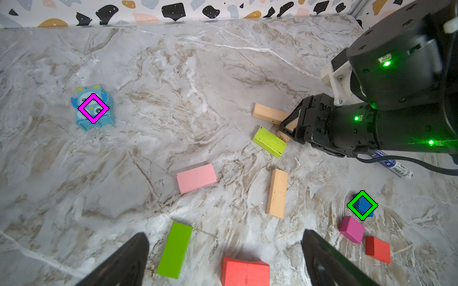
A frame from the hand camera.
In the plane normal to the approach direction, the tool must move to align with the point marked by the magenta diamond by 22 centimetres to the left and 3 centimetres up.
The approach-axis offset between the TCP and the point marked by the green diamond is 16 centimetres.
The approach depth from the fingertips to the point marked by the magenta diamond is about 21 centimetres.
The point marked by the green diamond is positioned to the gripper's right.
